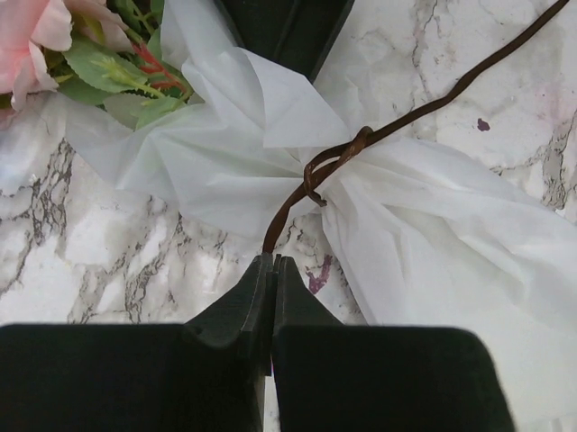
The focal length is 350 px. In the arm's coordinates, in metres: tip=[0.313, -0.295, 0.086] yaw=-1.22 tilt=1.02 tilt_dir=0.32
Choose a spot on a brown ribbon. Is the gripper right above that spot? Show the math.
Brown ribbon: at (365, 139)
Spot straight below the gripper: (276, 267)
Error right in the image ≈ 0.044 m
Error up in the image ≈ 0.062 m
Image right, in the arm's axes = (cos(yaw), sin(yaw)) = (cos(-1.22), sin(-1.22)) = (0.344, -0.939)
Image up, in the arm's axes = (-sin(yaw), cos(yaw)) = (0.939, 0.344)
Move = error right × image right + error up × image up = 0.044 × (0.344, -0.939) + 0.062 × (0.939, 0.344) = (0.073, -0.020) m
Target = tip + move = (0.313, -0.295) + (0.073, -0.020) = (0.386, -0.315) m
Length of the move = √(0.073² + (-0.020)²) = 0.076 m
Lined up (within 0.02 m)? 0.076 ≥ 0.02, so no
